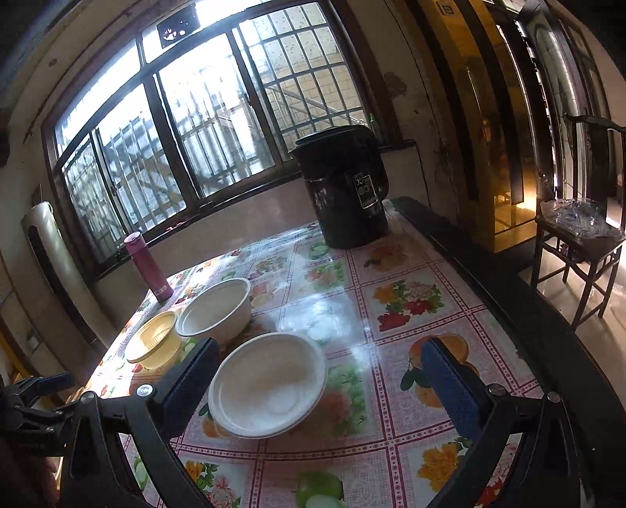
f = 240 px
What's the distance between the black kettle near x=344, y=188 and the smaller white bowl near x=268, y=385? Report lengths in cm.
35.9 cm
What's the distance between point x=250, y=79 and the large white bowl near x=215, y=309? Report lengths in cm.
134.0 cm
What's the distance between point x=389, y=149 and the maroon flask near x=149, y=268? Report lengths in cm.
125.5 cm
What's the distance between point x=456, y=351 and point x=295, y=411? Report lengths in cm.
17.7 cm
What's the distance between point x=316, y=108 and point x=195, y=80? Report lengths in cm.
82.6 cm
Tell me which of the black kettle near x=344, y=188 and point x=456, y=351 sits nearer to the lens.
Point x=456, y=351
